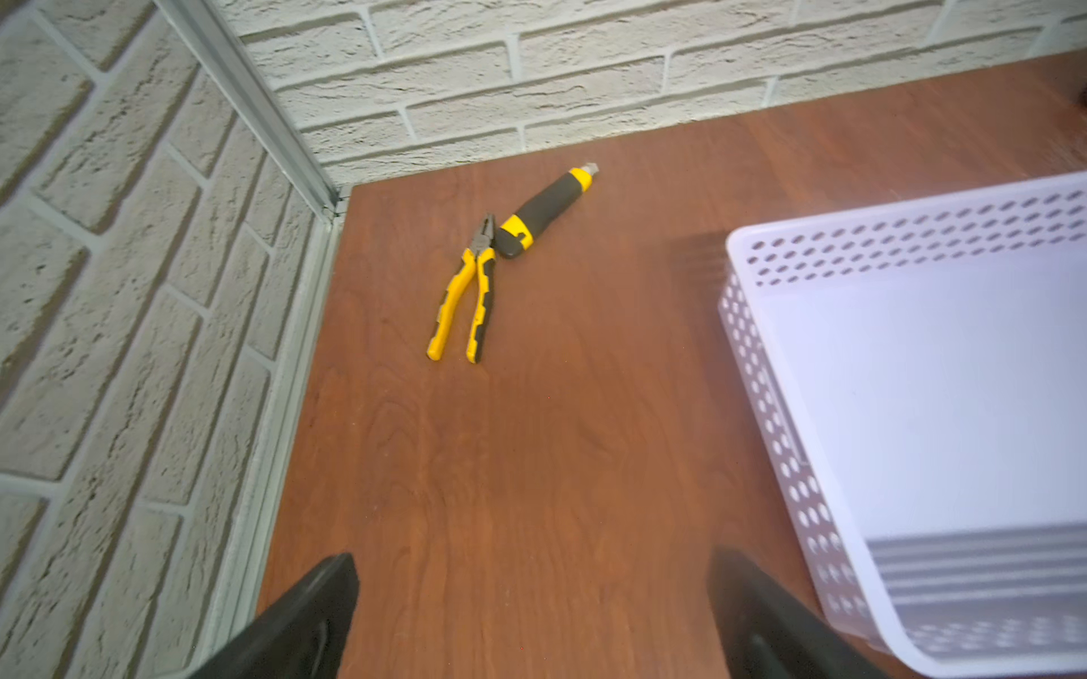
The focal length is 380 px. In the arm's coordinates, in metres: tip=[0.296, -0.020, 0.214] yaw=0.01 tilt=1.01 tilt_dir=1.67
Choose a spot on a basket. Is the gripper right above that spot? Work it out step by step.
Basket: at (903, 317)
Going straight down, the gripper lands at: (579, 578)
Error right in the image ≈ 0.285 m
Error up in the image ≈ 0.178 m
Image right, in the arm's axes = (cos(yaw), sin(yaw)) = (cos(0.01), sin(0.01)) = (1.000, 0.010)
Image up, in the arm's axes = (-sin(yaw), cos(yaw)) = (-0.010, 1.000)
Move = error right × image right + error up × image up = 0.285 × (1.000, 0.010) + 0.178 × (-0.010, 1.000) = (0.283, 0.181) m
Goal = tip + move = (0.296, -0.020) + (0.283, 0.181) = (0.579, 0.161) m
Distance to move = √(0.283² + 0.181²) = 0.336 m
Lined up (within 0.02 m)? 0.336 ≥ 0.02, so no
